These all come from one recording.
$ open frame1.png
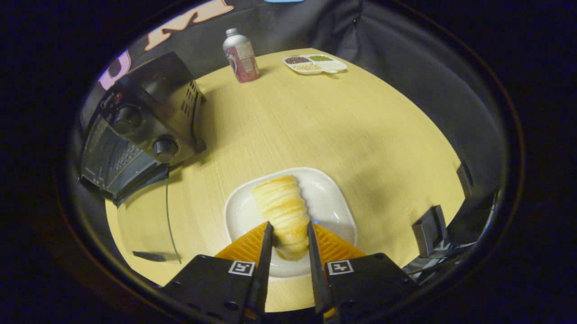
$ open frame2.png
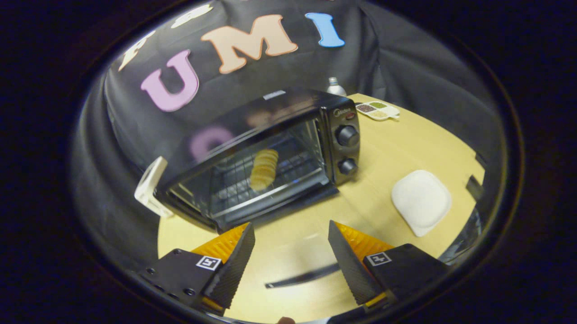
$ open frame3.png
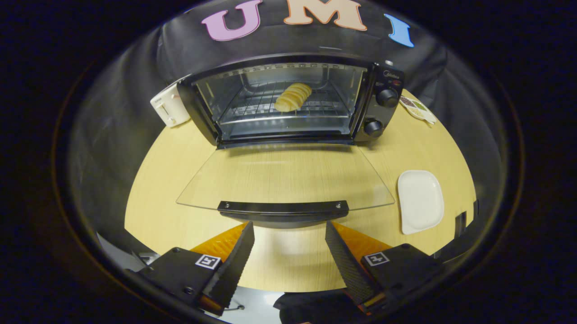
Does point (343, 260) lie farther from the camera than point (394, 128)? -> no
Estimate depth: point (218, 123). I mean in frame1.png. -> around 10.0 inches
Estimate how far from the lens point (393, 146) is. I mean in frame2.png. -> around 13.9 inches
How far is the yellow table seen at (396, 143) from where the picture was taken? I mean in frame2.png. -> around 14.1 inches
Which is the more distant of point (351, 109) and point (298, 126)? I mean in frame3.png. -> point (298, 126)
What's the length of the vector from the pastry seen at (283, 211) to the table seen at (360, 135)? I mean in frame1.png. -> around 6.8 inches
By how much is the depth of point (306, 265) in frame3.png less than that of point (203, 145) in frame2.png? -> 1.3 inches
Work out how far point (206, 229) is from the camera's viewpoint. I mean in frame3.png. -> around 7.6 inches
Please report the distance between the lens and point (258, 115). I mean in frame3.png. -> around 10.9 inches
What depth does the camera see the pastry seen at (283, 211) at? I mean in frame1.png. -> around 5.6 inches
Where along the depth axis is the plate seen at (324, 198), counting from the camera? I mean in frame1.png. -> around 6.5 inches
